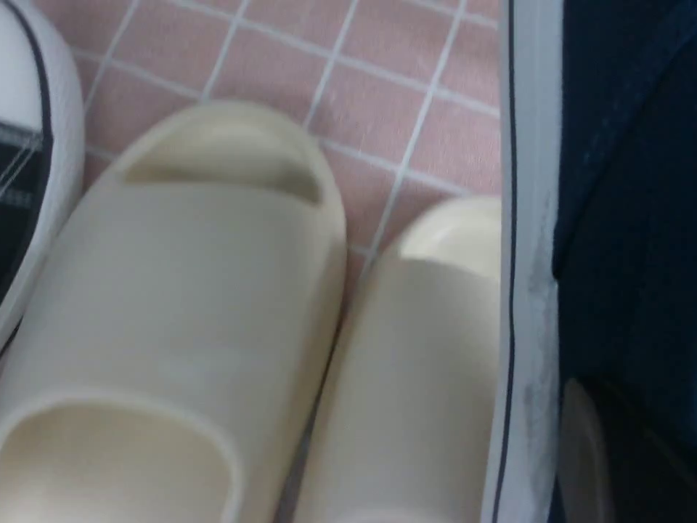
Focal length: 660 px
lens-to-surface at (398, 436) distance = 20.0cm
the surface at (279, 432) camera depth = 22.3cm
lens-to-surface at (307, 203) distance = 26.0cm
far object the surface at (76, 113) vs the surface at (173, 269) = The surface at (76, 113)
distance between the surface at (76, 113) and the surface at (398, 436) = 19.3cm
